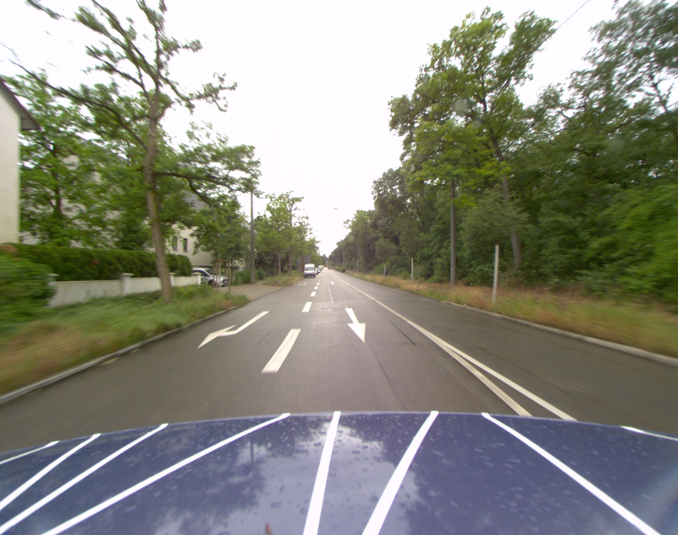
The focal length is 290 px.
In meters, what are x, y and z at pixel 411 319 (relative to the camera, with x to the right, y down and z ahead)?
(2.33, 1.67, 9.27)

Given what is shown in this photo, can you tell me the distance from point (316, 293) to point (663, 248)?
1555 centimetres

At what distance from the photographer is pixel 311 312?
10.9 meters

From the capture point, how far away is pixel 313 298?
15872 millimetres

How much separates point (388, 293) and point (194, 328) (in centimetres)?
1279

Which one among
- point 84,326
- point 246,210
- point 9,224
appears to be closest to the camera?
point 84,326

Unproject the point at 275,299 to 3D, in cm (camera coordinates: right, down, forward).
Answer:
(-363, 180, 1629)

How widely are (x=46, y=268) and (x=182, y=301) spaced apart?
164 inches

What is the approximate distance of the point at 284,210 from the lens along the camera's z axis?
30709mm

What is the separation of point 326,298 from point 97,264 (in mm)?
10038

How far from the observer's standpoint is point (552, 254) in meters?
15.4

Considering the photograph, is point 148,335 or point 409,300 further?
point 409,300

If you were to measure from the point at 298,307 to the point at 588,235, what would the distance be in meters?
14.0

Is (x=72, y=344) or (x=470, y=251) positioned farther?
(x=470, y=251)

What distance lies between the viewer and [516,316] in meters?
8.66

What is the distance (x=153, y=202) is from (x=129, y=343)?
5167 millimetres

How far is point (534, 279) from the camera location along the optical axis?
18.7 m

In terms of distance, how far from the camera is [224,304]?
10.9 metres

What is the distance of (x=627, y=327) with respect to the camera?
19.3ft

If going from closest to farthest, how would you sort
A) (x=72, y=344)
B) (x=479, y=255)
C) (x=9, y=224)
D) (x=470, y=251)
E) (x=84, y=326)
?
(x=72, y=344), (x=84, y=326), (x=9, y=224), (x=470, y=251), (x=479, y=255)

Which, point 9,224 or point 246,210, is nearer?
point 9,224

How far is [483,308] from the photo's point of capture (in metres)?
10.3

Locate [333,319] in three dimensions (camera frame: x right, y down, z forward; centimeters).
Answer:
(-19, 168, 930)
